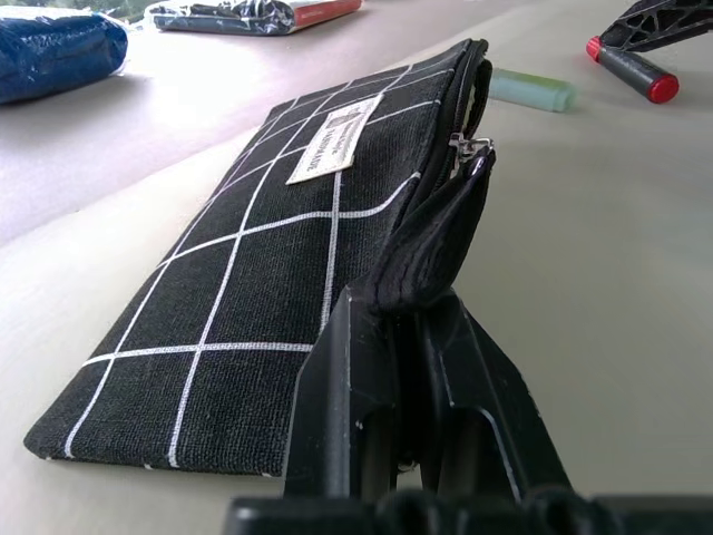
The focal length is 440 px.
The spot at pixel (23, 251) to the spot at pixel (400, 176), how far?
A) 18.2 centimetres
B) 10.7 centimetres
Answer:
A)
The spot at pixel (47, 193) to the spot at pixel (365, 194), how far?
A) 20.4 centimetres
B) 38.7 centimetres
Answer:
A)
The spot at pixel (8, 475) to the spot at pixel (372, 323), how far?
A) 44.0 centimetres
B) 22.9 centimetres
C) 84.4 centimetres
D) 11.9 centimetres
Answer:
D)
